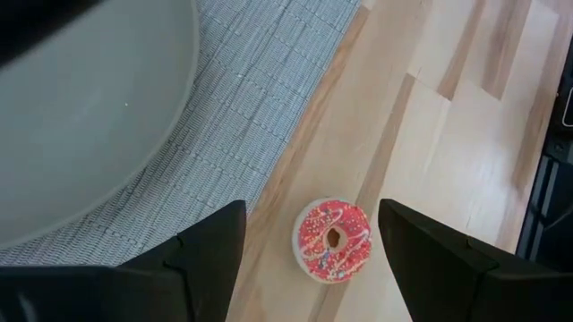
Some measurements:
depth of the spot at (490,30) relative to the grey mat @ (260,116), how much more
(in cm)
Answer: 6.0 cm
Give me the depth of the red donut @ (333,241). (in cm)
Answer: 16.8 cm
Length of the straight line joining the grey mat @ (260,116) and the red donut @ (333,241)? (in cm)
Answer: 8.5 cm
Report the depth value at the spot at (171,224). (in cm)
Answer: 15.4 cm
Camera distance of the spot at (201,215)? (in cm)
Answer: 15.9 cm
